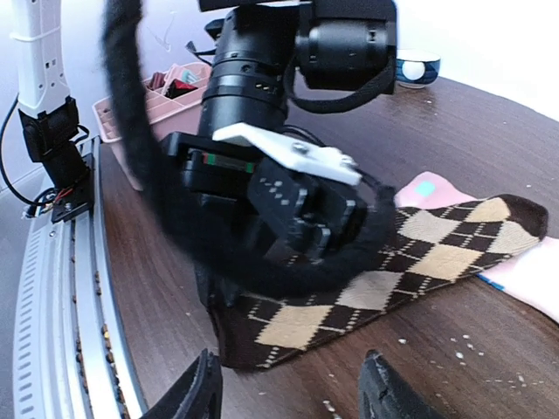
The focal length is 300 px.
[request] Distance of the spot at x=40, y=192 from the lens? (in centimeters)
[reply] 40.6 centimeters
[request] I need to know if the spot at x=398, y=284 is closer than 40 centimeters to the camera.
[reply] Yes
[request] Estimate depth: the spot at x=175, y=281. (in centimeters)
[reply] 23.5 centimeters
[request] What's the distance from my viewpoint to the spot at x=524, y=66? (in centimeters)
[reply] 40.0 centimeters
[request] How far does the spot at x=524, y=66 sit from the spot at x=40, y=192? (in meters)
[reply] 0.939 meters
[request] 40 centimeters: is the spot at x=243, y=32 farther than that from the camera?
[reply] No
